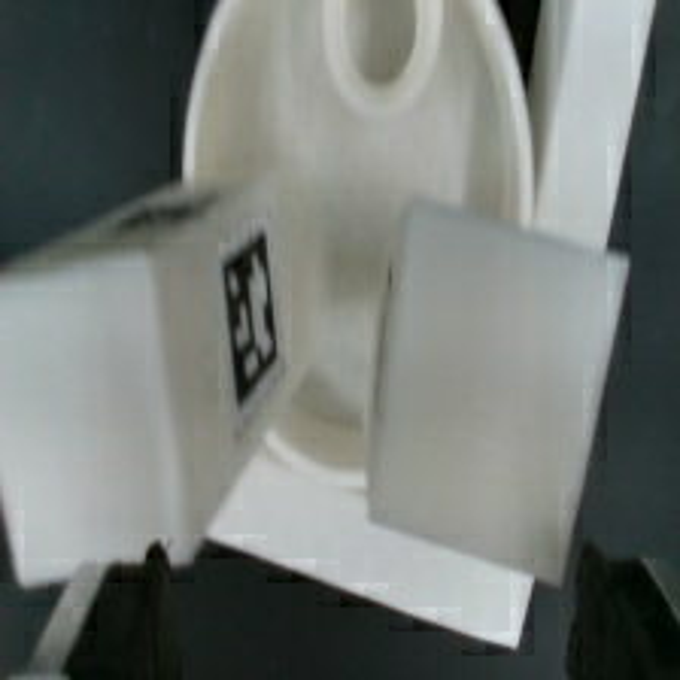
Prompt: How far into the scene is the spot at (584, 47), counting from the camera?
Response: 12.8 cm

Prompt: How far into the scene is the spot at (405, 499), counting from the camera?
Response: 8.6 cm

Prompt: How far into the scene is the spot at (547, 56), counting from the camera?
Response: 14.1 cm

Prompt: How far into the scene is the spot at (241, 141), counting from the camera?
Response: 15.6 cm

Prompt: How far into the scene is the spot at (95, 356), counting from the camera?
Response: 8.5 cm

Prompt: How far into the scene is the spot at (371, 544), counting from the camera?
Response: 15.9 cm

